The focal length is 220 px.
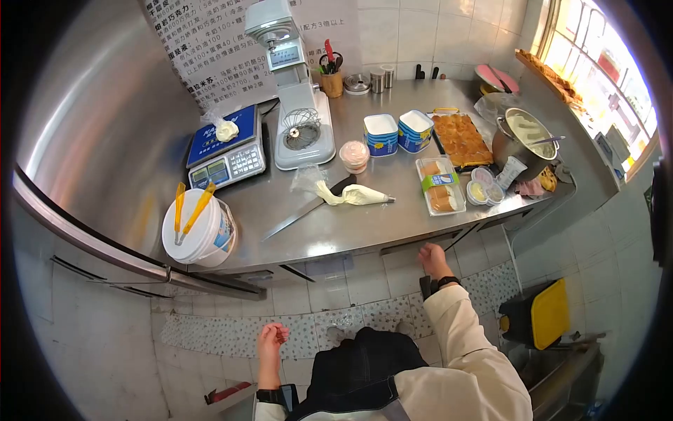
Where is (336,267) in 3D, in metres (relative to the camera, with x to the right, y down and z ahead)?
(-0.026, 0.343, 1.322)

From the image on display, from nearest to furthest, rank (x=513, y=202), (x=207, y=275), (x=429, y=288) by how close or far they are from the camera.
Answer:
(x=429, y=288), (x=513, y=202), (x=207, y=275)

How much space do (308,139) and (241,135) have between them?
9.84 inches

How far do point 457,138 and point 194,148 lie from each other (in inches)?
41.30

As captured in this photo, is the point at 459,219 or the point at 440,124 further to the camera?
the point at 440,124

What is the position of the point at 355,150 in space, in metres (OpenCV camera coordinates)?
(0.045, -0.184, 0.627)

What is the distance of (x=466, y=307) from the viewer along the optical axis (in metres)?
0.34

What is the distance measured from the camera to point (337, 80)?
0.82 m

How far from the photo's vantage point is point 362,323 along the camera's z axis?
45.91 inches

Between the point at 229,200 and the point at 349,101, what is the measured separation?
27.88 inches

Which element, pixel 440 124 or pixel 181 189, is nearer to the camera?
pixel 181 189

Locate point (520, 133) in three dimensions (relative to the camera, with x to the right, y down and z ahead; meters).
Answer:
(0.697, -0.304, 0.571)

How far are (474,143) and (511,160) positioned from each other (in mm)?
214

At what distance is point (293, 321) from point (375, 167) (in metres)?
1.04

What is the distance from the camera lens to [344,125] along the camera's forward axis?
1.00 m

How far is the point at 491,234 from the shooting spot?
1.28 metres

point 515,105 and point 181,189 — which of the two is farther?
point 515,105

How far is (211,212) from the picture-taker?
525 mm

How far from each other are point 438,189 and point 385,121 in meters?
0.28

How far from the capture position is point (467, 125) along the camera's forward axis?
72.3 cm

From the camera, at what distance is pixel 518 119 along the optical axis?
52.8cm

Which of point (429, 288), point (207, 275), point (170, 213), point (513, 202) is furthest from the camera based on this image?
point (207, 275)

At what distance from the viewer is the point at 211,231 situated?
51.7 centimetres
